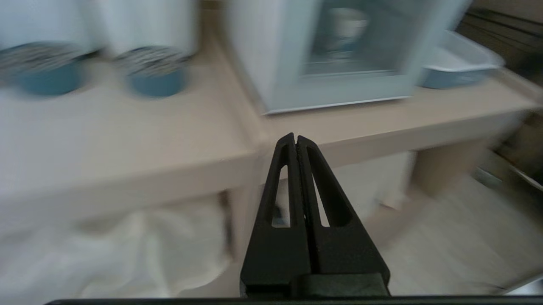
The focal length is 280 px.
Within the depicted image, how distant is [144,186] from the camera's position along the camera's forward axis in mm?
451

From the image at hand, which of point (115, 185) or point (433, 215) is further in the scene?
point (433, 215)

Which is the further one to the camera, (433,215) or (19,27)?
(433,215)

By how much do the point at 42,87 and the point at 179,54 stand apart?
0.26 m

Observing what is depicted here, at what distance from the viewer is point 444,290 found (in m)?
1.26

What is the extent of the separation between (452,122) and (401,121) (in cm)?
14.7

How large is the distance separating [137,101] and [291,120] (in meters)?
0.31

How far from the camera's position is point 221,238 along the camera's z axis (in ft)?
2.71

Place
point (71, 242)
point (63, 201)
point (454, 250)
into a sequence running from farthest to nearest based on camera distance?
point (454, 250), point (71, 242), point (63, 201)

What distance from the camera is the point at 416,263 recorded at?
138.5 centimetres

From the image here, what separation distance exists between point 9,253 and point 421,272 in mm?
1566

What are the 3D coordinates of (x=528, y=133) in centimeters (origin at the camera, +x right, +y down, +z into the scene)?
(159.3, -12.9, 170.4)

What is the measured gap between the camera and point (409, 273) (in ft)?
4.41

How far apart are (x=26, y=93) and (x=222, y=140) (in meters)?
0.37

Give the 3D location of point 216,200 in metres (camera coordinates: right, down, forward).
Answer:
(-0.159, 0.133, 0.795)

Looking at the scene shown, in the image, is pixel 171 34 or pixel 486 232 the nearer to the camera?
pixel 171 34

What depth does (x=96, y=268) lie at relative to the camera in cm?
70.5

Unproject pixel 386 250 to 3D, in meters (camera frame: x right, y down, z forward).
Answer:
(0.581, 0.493, 1.395)

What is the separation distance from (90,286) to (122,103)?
1.717ft

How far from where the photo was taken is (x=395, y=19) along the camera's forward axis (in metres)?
0.61

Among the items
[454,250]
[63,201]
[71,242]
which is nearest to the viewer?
[63,201]

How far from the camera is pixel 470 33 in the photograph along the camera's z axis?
72.98 inches

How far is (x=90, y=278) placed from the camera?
71.7 cm
